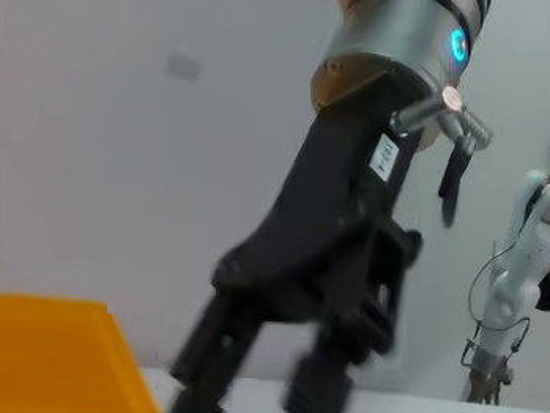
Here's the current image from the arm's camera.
Could you estimate how far the spot at pixel <177, 66> is from the camera? Use a full sentence.
Relative to the camera, the spot at pixel <177, 66> sits at a depth of 82.0 cm.
Can you tell how far the spot at pixel <549, 372> is from the camera? Use a full sentence.
The picture puts the spot at pixel <549, 372> at a depth of 237.4 cm.
Identify the one closer to the camera: the spot at pixel <449, 279> or the spot at pixel <57, 133>. Use a full sentence.
Depth-wise, of the spot at pixel <449, 279> and the spot at pixel <57, 133>, the nearer is the spot at pixel <57, 133>.
So how far is the spot at pixel <234, 79> from the spot at pixel <541, 355>? Use a full sentence.
The 3D distance between the spot at pixel <234, 79> and the spot at pixel <541, 355> comes to 177.4 cm.
Tell me: the spot at pixel <3, 319> or the spot at pixel <234, 79>, which is nearer the camera? Use a full sentence.
The spot at pixel <3, 319> and the spot at pixel <234, 79> differ in depth, and the closer of them is the spot at pixel <3, 319>.
Estimate, in the real 3D scene, the distance from the spot at pixel <57, 133> to the spot at pixel <3, 319>. Use a full sentence.
The segment joining the spot at pixel <57, 133> and the spot at pixel <3, 319> has a length of 35.8 cm.
How far off is the spot at pixel <177, 66> from the spot at pixel <549, 372>? Use a full sentence.
The straight-line distance between the spot at pixel <549, 372> and the spot at pixel <177, 66> is 181.0 cm.
